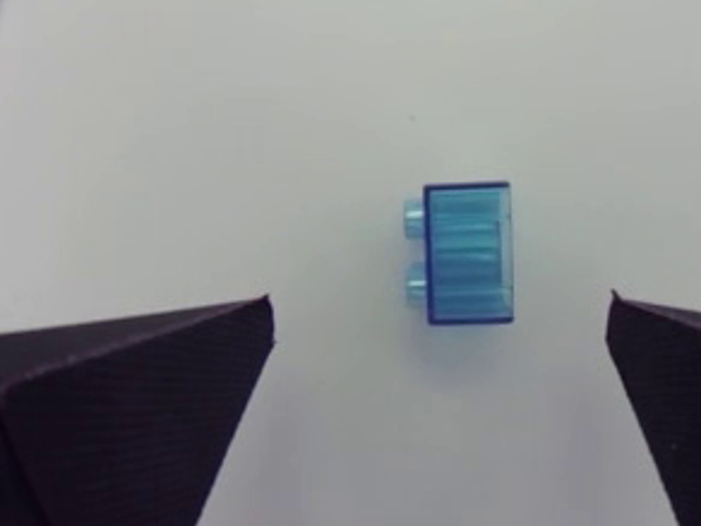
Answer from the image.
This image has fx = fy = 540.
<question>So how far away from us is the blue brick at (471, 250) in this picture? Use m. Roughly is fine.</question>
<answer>I'd say 0.12m.</answer>
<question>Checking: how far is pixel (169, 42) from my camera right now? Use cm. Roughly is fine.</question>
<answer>It's about 16cm away.</answer>
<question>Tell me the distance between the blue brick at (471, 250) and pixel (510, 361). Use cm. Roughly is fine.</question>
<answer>Best guess: 5cm.</answer>
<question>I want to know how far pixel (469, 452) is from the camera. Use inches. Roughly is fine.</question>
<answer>Maybe 6in.</answer>
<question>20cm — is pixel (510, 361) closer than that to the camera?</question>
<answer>yes</answer>
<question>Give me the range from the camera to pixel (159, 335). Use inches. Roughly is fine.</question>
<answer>Estimated at 3in.</answer>
